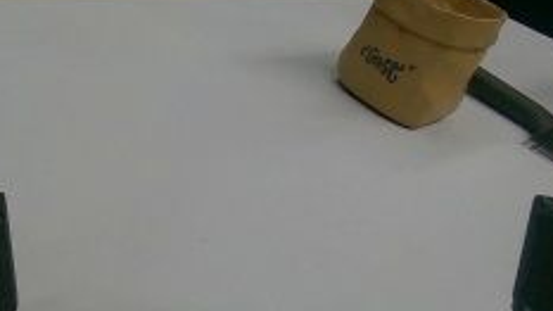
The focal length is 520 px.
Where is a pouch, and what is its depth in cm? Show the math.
Pixel: (418, 65)
Edges: (370, 3), (477, 64)
Size in pixels = √((477 − 370)² + (64 − 3)²) = 123 px
Physical size ≈ 7.5 cm
Depth = focal length × physical size ÷ size in pixels = 520 × 7.5 ÷ 123 = 31.7 cm
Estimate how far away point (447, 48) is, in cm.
30.1
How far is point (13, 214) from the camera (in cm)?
20.2
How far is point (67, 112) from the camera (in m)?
0.265
